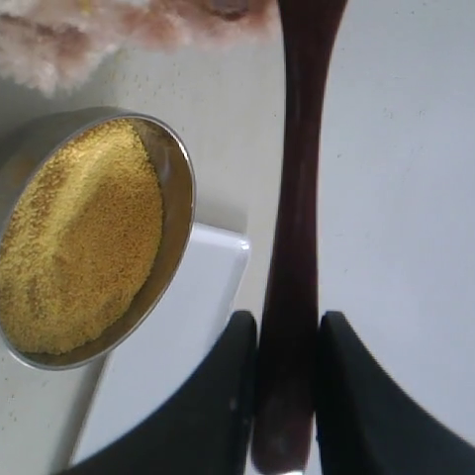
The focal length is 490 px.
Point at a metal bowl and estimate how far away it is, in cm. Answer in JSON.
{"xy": [5, 172], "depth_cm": 20.8}
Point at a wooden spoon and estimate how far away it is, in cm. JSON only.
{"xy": [284, 411], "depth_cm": 10.0}
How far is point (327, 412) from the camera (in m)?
0.096
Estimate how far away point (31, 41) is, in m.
0.148
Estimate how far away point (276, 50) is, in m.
0.506
